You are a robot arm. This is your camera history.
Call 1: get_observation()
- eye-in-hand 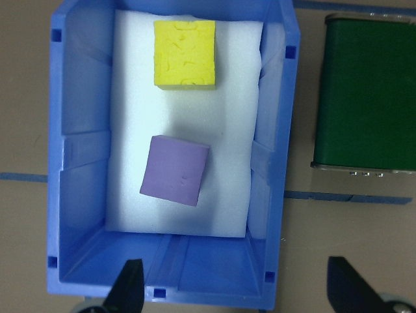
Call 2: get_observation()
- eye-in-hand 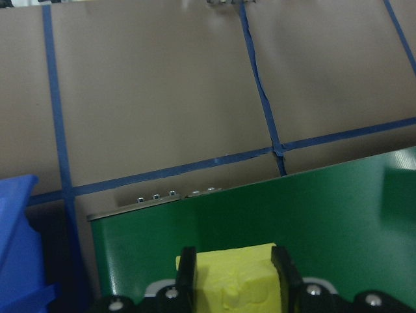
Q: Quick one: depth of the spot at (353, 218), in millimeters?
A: 284
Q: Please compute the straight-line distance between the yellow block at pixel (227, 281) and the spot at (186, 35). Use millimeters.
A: 333
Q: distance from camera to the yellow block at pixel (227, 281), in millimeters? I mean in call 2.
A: 134
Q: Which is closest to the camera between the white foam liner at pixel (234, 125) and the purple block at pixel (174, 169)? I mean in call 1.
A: purple block
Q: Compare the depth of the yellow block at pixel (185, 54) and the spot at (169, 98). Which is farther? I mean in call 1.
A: spot at (169, 98)
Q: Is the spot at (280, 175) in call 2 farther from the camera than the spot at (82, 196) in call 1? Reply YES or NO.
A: YES
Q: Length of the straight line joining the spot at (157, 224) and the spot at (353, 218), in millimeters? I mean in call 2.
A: 183
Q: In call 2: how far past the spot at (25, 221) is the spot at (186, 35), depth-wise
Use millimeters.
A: 116
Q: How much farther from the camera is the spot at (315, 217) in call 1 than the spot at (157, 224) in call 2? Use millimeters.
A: 137
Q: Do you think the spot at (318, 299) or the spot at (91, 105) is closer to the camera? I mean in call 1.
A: spot at (91, 105)
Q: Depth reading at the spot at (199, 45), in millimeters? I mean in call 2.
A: 386
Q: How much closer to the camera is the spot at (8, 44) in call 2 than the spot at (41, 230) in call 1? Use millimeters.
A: 54
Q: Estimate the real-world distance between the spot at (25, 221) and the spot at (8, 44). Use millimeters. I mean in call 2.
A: 218
